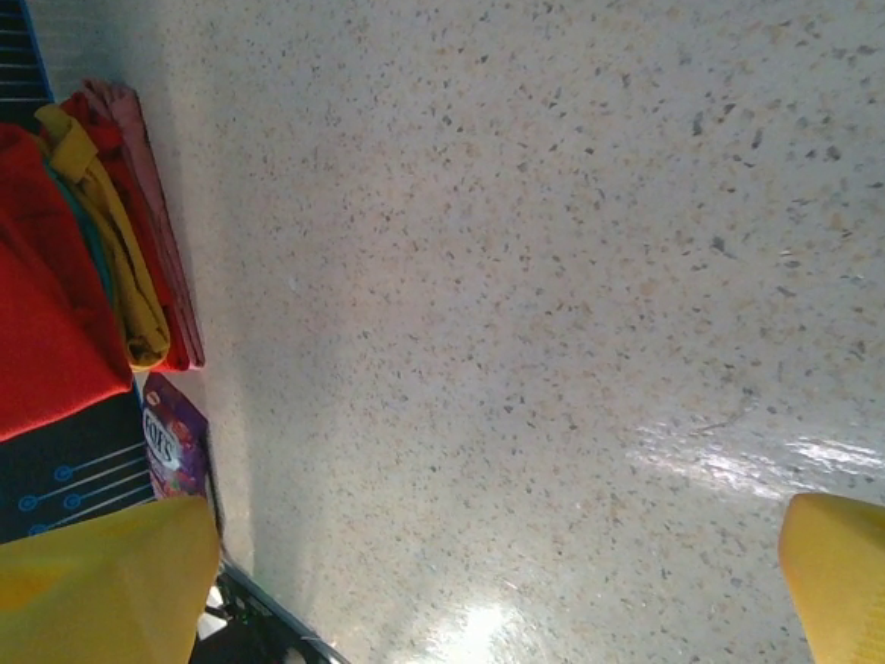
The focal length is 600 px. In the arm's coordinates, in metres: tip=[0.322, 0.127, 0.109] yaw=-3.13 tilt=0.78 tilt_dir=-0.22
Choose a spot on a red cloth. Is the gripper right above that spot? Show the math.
Red cloth: at (62, 353)
Going straight down, the gripper lands at: (749, 354)
Error right in the picture ≈ -0.439 m
Error up in the picture ≈ -0.092 m
Picture right, in the arm's axes = (cos(yaw), sin(yaw)) = (cos(-3.13), sin(-3.13)) = (-1.000, -0.012)
Picture up, in the arm's axes = (-sin(yaw), cos(yaw)) = (0.012, -1.000)
Move = error right · picture right + error up · picture up = -0.439 · (-1.000, -0.012) + (-0.092) · (0.012, -1.000) = (0.438, 0.097) m
Target = tip + move = (0.322, 0.127) + (0.438, 0.097) = (0.760, 0.224) m
Distance to move = √(0.438² + 0.097²) = 0.449 m
Lined up (within 0.02 m)? 0.449 ≥ 0.02, so no
